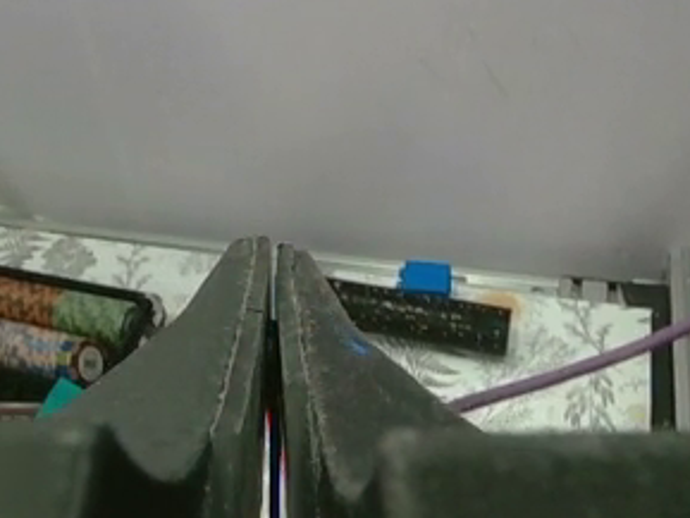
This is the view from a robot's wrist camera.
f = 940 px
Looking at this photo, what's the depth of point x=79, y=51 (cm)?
81.0 cm

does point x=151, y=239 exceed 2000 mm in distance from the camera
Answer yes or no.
no

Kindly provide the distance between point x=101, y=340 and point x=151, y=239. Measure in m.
0.168 m

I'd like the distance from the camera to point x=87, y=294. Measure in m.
0.797 m

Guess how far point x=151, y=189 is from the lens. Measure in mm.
908 mm

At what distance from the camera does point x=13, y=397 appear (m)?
0.754 m

